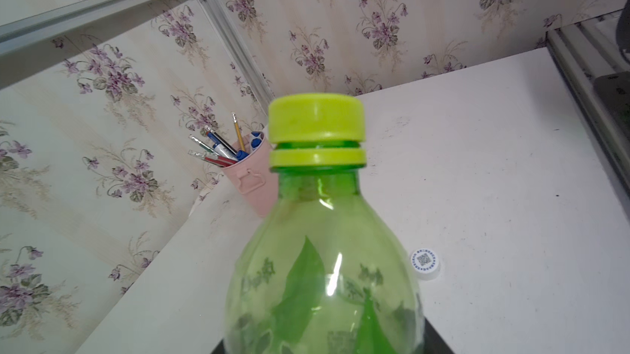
What is the forward (approach-axis) distance from the jaw tips to the pink pen cup near [251, 176]?
Roughly 29.8 centimetres ahead of the tips.
The gripper should point straight at the yellow-green cap near [308, 118]. How far must it move in each in-plane direction?
Needs 0.7 centimetres to the left and 7.2 centimetres up to point at the yellow-green cap near [308, 118].
Report the depth value at the yellow-green cap near [308, 118].
6.8 centimetres.
The pink pen cup near [251, 176] — left of the gripper or not? Write 1 for yes and 0 for no.
1
